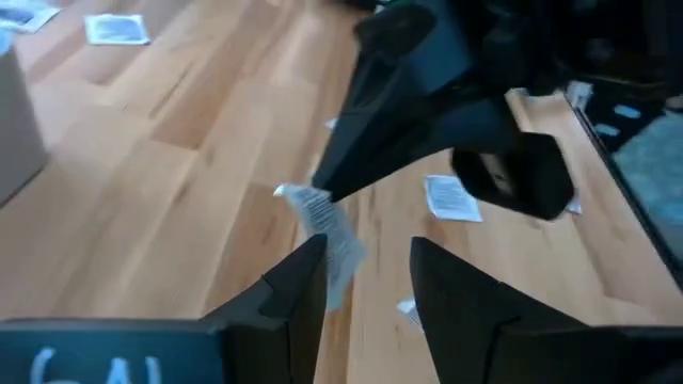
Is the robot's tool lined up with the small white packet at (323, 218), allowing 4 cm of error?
yes
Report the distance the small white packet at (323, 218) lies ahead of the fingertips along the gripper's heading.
3 cm
